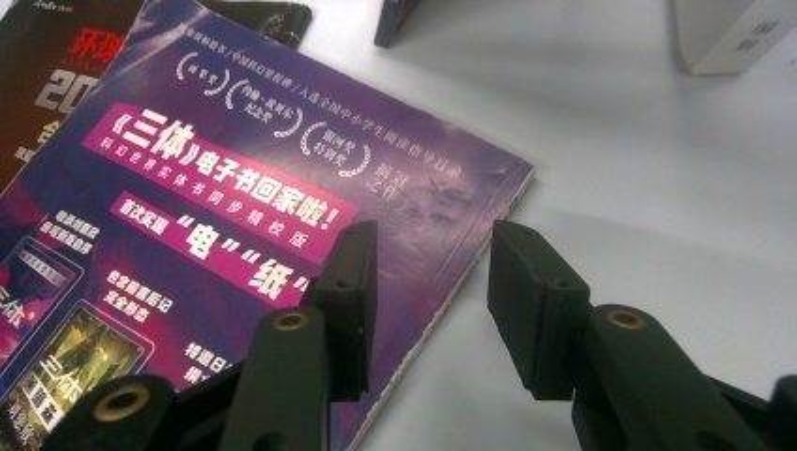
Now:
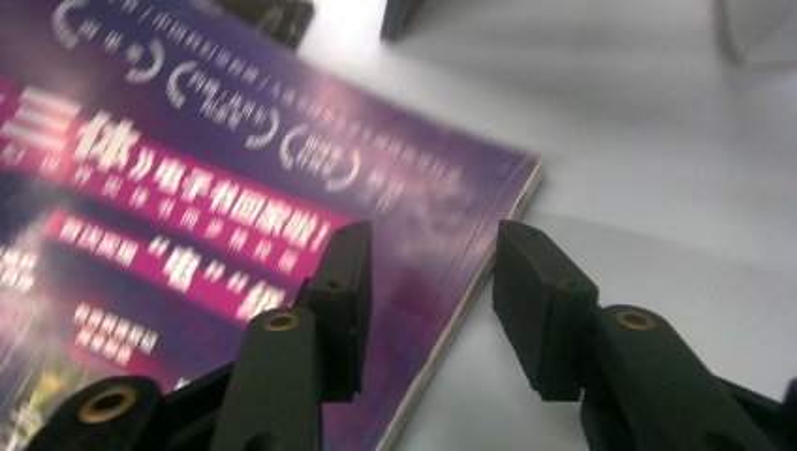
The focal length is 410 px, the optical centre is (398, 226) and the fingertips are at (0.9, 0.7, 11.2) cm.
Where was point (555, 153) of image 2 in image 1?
[543, 157]
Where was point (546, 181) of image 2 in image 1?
[536, 181]
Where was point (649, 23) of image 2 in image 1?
[613, 37]
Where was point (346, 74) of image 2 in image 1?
[354, 77]
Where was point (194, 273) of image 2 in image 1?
[213, 243]
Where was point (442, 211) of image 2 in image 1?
[443, 203]
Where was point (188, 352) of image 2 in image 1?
[201, 314]
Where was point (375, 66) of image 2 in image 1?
[371, 69]
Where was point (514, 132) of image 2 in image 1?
[508, 134]
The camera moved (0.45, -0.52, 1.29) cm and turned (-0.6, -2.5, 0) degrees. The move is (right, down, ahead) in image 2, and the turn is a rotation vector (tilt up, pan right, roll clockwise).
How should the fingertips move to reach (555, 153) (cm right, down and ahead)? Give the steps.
In image 1: (543, 157)
Lens distortion: small, but the shift is too small to rely on once the turn is undone
Depth by eye ≈ 12.0 cm
Right of the camera = (x − centre x) × depth / focal length = (555 − 398) × 12.0 / 410 = 4.6 cm
Down from the camera = (y − centre y) × depth / focal length = (153 − 226) × 12.0 / 410 = -2.1 cm
Offset = (right, down, depth) − fingertips = (4.6, -2.1, 12.0) − (0.9, 0.7, 11.2) = (3.7, -2.8, 0.8) cm
Is that point where the fingertips would close? no
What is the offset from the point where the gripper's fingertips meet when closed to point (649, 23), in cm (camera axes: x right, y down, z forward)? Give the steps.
In image 1: (613, 37)
Lens distortion: small
With the camera's turn undone = (613, 37) rotated by (0.6, 2.5, 0) degrees = (638, 27)
Disparity in x = 638 − 649 = -11 px
Pixels from centre = 638 − 398 = 240 px
Depth = (focal length × move right − pixels from centre × move ahead) / disparity = (410 × 0.45 − 240 × 1.29) / (-11) = (184.5 − 309.6) / (-11) = -125.1 / (-11) = 11.4 cm
Right of the camera = (x − centre x) × depth / focal length = (649 − 398) × 11.4 / 410 = 7.0 cm
Down from the camera = (y − centre y) × depth / focal length = (23 − 226) × 11.4 / 410 = -5.6 cm
Offset = (right, down, depth) − fingertips = (7.0, -5.6, 11.4) − (0.9, 0.7, 11.2) = (6.1, -6.3, 0.2) cm
Is that point where the fingertips would close? no
